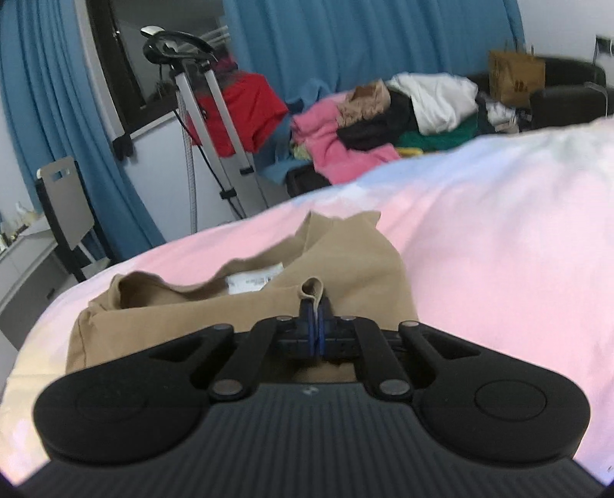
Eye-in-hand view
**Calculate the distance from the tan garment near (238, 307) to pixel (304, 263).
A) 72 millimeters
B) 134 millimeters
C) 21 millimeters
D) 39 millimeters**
D)

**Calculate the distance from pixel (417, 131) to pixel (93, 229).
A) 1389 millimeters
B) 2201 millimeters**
A)

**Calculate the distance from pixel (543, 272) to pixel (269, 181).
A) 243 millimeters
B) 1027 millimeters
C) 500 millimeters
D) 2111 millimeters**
B)

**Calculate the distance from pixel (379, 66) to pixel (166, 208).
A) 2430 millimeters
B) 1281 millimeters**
B)

